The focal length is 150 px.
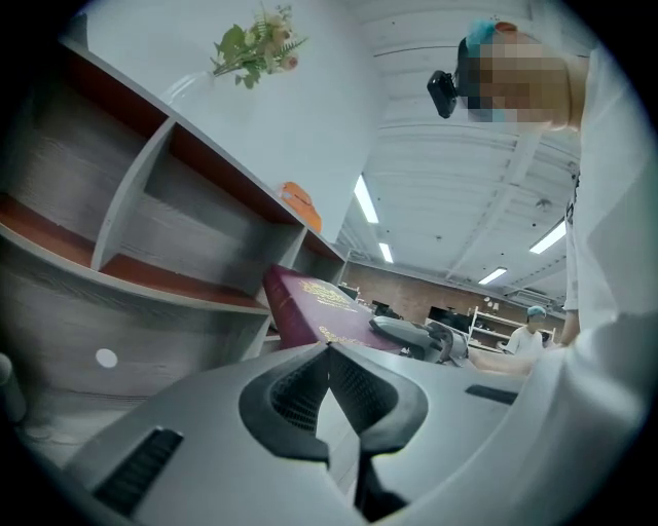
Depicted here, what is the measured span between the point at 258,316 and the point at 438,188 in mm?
2520

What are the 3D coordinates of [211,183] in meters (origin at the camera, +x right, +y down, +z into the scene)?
(-0.254, -0.172, 0.264)

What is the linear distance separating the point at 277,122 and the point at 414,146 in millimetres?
1843

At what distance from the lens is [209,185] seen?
0.263 meters

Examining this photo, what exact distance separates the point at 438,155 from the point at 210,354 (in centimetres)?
243.4

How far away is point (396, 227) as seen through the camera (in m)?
3.152

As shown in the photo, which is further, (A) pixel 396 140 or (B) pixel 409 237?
(B) pixel 409 237

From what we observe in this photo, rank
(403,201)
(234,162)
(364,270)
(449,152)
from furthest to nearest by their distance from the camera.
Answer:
(364,270)
(403,201)
(449,152)
(234,162)

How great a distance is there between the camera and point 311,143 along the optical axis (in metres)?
0.463

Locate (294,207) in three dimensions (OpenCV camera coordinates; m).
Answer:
(-0.081, -0.131, 0.344)

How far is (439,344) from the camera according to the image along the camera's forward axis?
0.581ft

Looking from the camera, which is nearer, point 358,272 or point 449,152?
point 449,152

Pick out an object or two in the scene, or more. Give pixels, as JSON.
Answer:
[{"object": "book", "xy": [314, 309]}]

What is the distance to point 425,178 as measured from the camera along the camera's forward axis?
175.8 cm

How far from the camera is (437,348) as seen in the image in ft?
0.576

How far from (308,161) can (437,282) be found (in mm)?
5057

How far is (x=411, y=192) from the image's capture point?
2.105 m

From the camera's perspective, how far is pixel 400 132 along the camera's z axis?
133.5 centimetres
